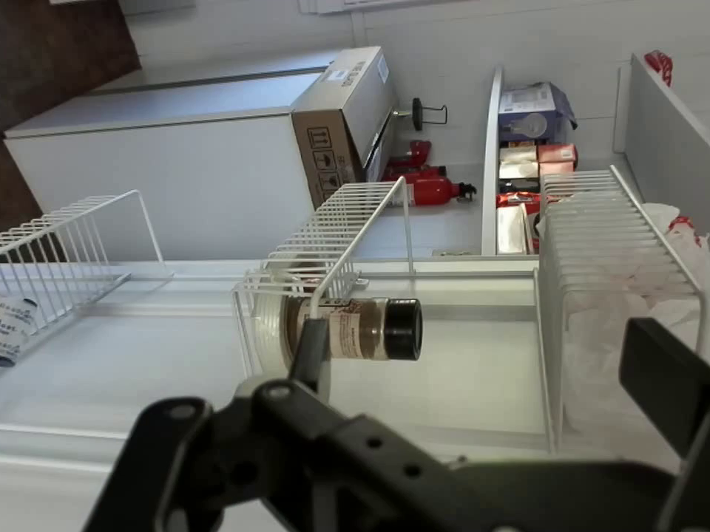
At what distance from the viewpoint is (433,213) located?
1.390m

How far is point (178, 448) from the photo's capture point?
97mm

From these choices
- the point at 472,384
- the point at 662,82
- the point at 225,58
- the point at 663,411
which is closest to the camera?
the point at 663,411

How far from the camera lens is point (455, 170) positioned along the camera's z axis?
5.188 ft

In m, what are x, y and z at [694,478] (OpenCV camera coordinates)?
(0.050, 0.032, 0.079)

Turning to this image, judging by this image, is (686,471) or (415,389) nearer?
(686,471)

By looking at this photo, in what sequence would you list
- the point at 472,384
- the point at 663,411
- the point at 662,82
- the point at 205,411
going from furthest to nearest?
1. the point at 662,82
2. the point at 472,384
3. the point at 663,411
4. the point at 205,411

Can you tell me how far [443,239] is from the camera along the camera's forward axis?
4.164 feet

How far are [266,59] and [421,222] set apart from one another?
64.7cm

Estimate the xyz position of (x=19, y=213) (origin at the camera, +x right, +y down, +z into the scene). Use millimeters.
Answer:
(-785, -124, 1310)

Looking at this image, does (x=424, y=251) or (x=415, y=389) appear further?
(x=424, y=251)

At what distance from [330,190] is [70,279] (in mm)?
603

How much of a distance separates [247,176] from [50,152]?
469mm

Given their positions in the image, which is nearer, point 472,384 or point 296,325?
point 296,325

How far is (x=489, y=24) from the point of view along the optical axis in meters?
1.412

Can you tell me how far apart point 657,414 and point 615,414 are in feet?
0.663

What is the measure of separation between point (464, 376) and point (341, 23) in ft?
4.355

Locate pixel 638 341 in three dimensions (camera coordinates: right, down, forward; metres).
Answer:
(0.078, 0.021, 0.147)

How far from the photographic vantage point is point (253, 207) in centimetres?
122.7

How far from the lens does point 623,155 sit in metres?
1.465

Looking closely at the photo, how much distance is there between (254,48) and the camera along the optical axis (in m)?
1.605

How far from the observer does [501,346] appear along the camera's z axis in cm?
45.2

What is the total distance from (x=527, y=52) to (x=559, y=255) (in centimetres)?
127.1
